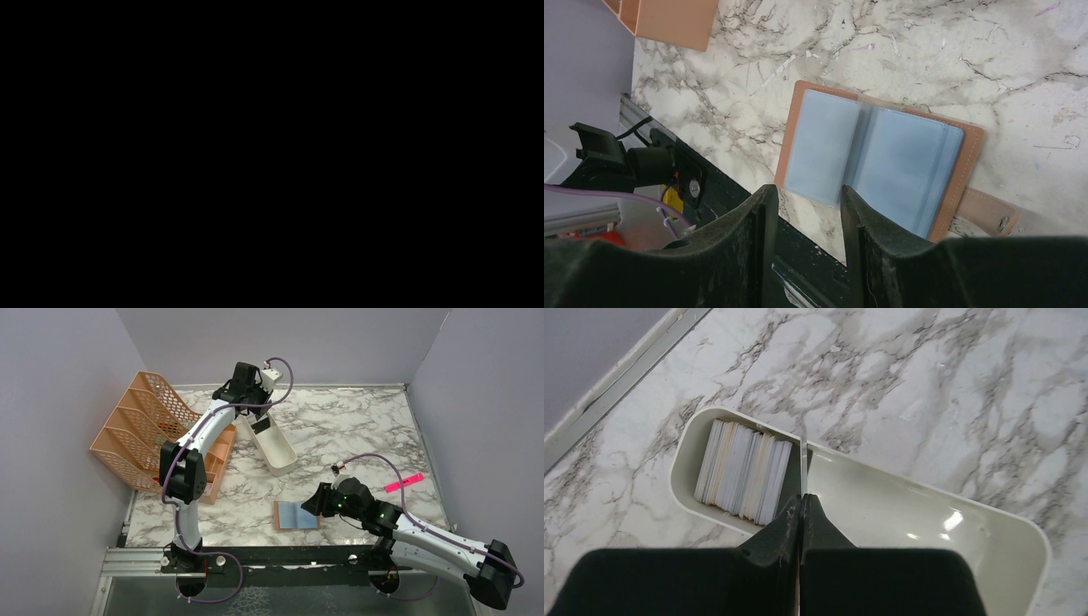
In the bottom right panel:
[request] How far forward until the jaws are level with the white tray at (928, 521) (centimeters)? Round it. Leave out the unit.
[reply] 7
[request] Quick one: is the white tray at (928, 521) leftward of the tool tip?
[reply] no
